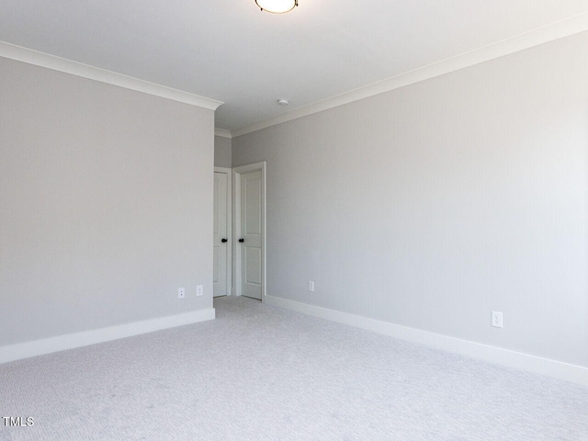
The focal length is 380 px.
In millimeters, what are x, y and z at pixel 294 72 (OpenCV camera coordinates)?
(4, -1421, 3600)

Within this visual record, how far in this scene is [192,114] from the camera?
14.3 ft

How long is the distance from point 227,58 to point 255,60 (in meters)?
0.25

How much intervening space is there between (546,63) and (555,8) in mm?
407

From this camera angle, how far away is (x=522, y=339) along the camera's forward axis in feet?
9.63

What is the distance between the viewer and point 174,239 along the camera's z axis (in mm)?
4180

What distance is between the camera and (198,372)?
112 inches

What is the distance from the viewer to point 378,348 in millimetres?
3402

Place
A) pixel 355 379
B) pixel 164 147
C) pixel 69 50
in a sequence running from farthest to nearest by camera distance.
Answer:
pixel 164 147, pixel 69 50, pixel 355 379

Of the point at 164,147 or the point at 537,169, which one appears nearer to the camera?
the point at 537,169

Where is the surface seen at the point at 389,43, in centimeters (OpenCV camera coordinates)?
(77, -143, 305)

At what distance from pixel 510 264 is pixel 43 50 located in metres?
4.26

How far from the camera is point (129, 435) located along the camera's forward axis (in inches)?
78.0

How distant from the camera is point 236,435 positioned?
200 cm

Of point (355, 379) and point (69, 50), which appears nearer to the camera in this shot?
point (355, 379)

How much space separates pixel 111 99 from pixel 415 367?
3706mm

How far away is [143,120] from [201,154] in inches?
29.4

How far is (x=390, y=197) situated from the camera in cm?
384

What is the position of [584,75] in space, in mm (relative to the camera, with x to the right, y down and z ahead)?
(2058, -1024, 2660)

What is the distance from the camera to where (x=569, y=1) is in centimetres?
246

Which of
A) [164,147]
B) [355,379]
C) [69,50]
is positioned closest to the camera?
[355,379]

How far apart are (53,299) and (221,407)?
6.61 ft

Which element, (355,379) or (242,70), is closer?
(355,379)
